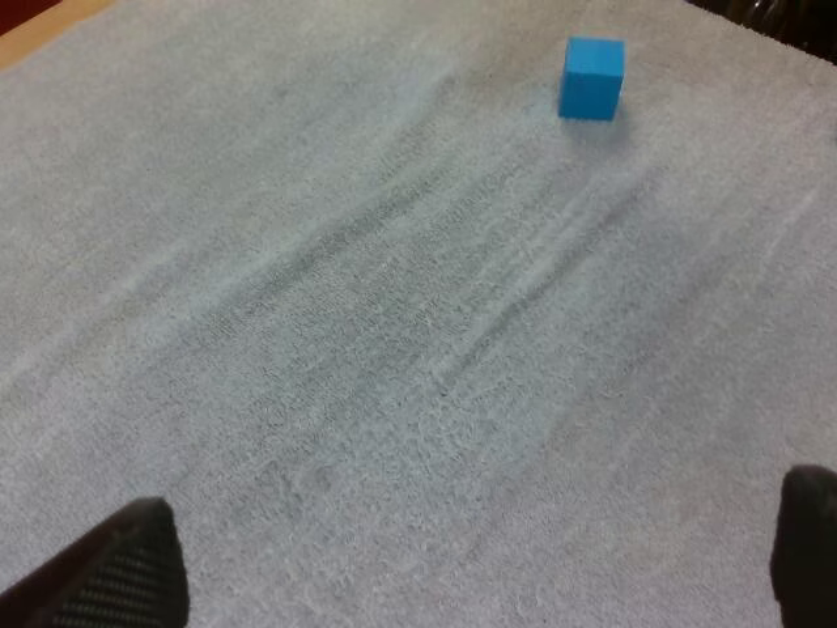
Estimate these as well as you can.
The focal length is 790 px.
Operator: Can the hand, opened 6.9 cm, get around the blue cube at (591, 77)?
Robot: yes
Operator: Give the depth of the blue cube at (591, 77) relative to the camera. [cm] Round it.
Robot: about 53 cm
